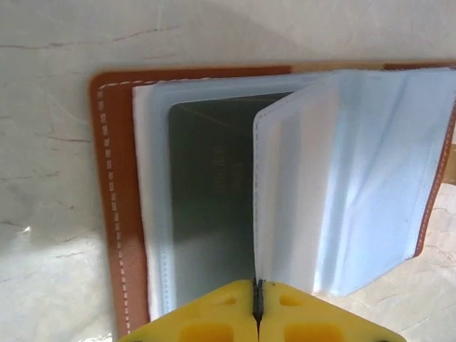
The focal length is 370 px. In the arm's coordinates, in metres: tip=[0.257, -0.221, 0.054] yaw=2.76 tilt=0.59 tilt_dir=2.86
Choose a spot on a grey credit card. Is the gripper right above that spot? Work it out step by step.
Grey credit card: pixel (208, 201)
Going straight down, the gripper lands at: (201, 239)
Offset right in the image ≈ 0.003 m
Offset up in the image ≈ 0.014 m
Image right, in the arm's axes = (cos(yaw), sin(yaw)) = (cos(2.76), sin(2.76)) = (-0.928, 0.372)
Image up, in the arm's axes = (-sin(yaw), cos(yaw)) = (-0.372, -0.928)
Move = offset right * image right + offset up * image up = 0.003 * (-0.928, 0.372) + 0.014 * (-0.372, -0.928) = (-0.008, -0.012) m
Target = tip + move = (0.257, -0.221) + (-0.008, -0.012) = (0.249, -0.233) m
Distance to move = sqrt((-0.008)^2 + (-0.012)^2) = 0.014 m
Lined up (within 0.02 m)? 0.014 < 0.02, so yes
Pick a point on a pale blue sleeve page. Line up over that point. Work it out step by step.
Pale blue sleeve page: pixel (355, 182)
Going straight down, the gripper lands at: (201, 239)
Offset right in the image ≈ 0.066 m
Offset up in the image ≈ 0.005 m
Image right, in the arm's axes = (cos(yaw), sin(yaw)) = (cos(2.76), sin(2.76)) = (-0.928, 0.372)
Image up, in the arm's axes = (-sin(yaw), cos(yaw)) = (-0.372, -0.928)
Move = offset right * image right + offset up * image up = 0.066 * (-0.928, 0.372) + 0.005 * (-0.372, -0.928) = (-0.063, 0.020) m
Target = tip + move = (0.257, -0.221) + (-0.063, 0.020) = (0.194, -0.201) m
Distance to move = sqrt((-0.063)^2 + 0.020^2) = 0.066 m
Lined up before the move (within 0.02 m)? 0.066 >= 0.02, so no
